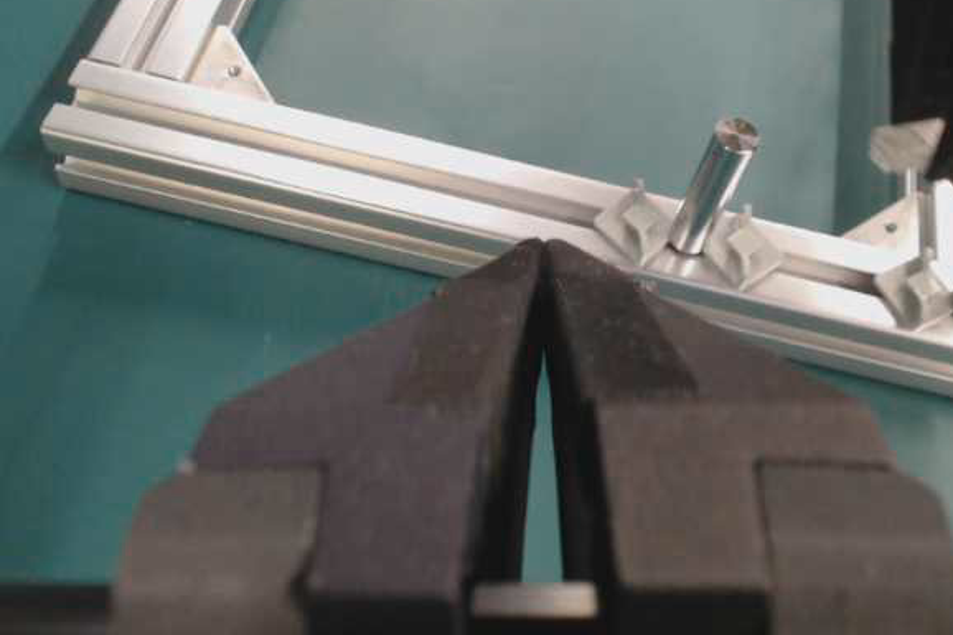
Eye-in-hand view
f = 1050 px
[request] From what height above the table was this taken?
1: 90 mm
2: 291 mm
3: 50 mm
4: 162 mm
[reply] 2
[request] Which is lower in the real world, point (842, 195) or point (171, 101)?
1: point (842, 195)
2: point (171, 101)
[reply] 1
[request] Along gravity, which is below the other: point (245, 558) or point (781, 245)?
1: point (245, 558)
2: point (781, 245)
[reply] 2
